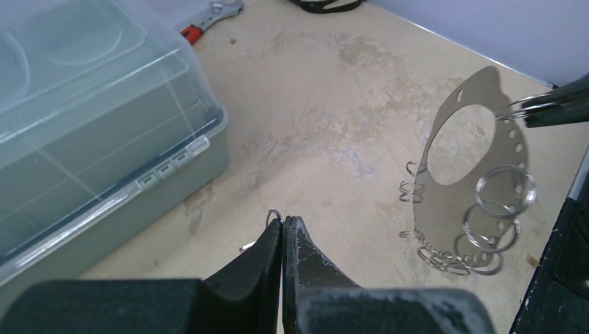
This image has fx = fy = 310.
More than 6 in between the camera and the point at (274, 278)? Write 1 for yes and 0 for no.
0

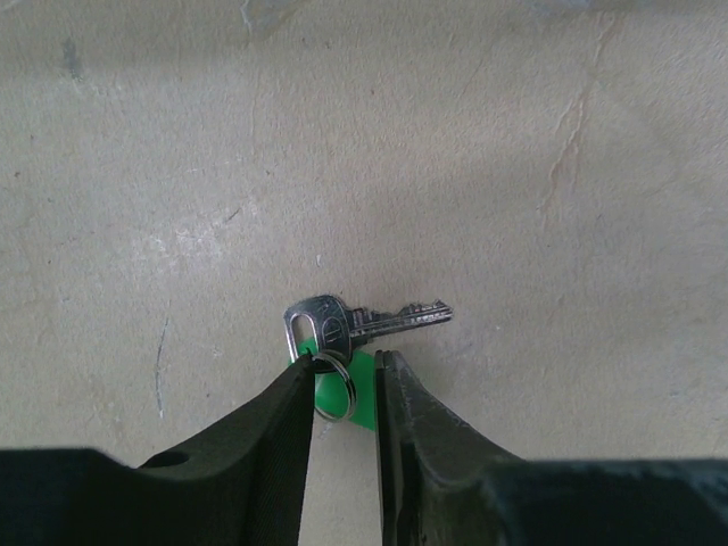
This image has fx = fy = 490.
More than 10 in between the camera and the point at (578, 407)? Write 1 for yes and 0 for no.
0

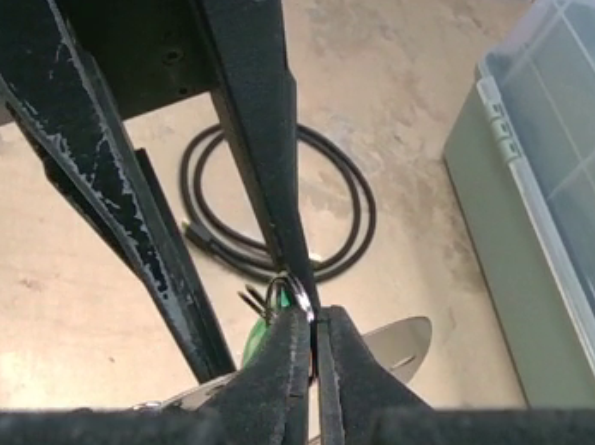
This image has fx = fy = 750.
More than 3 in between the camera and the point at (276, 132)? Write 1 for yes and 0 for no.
1

